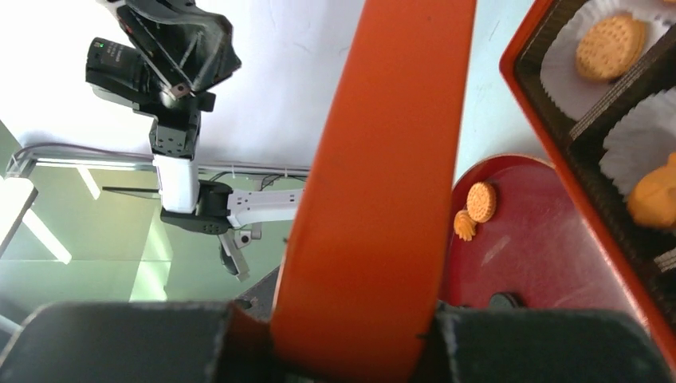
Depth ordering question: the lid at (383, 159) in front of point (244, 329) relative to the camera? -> No
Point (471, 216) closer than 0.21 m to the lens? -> No
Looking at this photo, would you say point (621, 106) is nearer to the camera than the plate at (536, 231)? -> Yes
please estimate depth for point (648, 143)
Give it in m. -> 0.231 m
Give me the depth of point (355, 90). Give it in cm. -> 7.3 cm
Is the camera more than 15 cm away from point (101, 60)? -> Yes
